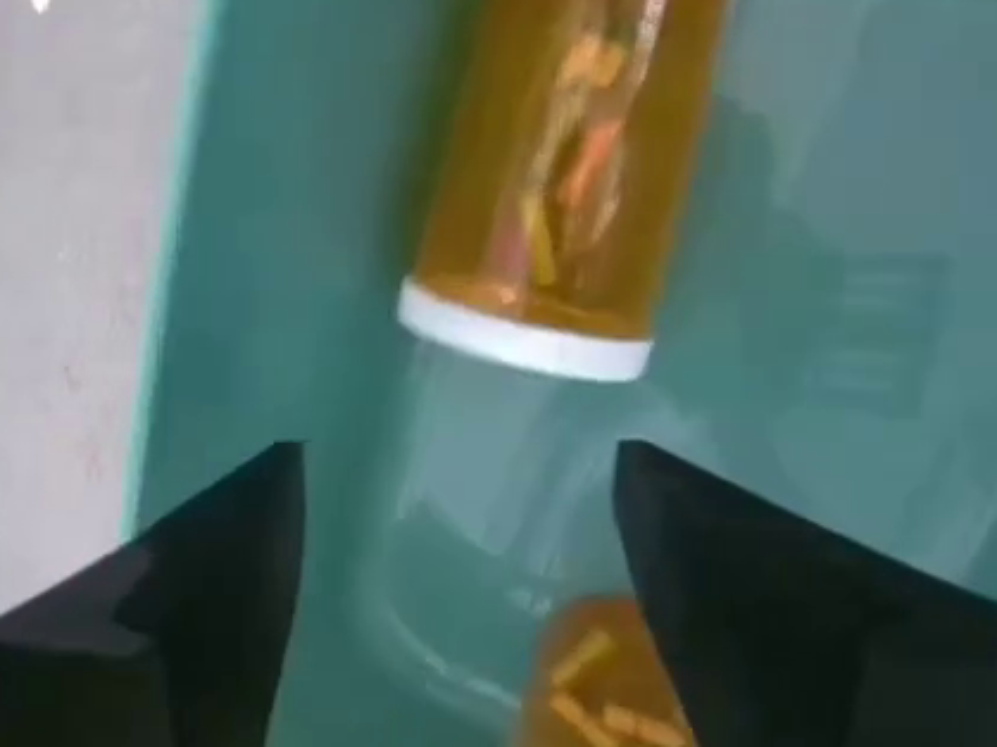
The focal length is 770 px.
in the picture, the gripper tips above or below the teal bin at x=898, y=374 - Below
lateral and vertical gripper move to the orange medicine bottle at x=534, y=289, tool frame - Right: 1.2 centimetres; up: 2.2 centimetres
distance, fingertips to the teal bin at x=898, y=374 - 8.9 centimetres
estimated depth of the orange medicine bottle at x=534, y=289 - 12.2 centimetres
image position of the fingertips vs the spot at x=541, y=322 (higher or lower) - Lower
